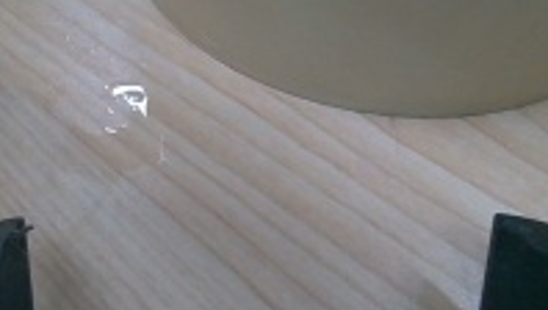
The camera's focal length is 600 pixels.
Q: Guess how far the spot at pixel (278, 34) is from the lens. A rough figure will do.
A: 12 cm.
Q: How much distance separates the camera from the spot at pixel (316, 9)? A rough figure will do.
A: 11 cm.
Q: What's the z-distance of the spot at pixel (399, 272) from the camera? A rough figure will do.
A: 11 cm.
